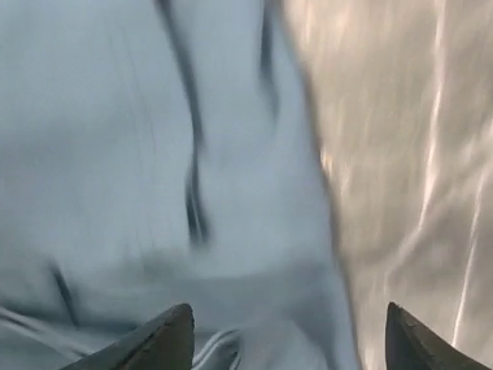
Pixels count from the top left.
**For alignment with the cloth at (100, 161), what lateral step should the arm take? No need to be exact.**
Roughly 88mm to the left.

**How far away from the viewer does the cloth at (100, 161) sit? No need to be exact.**
It's about 231mm away.

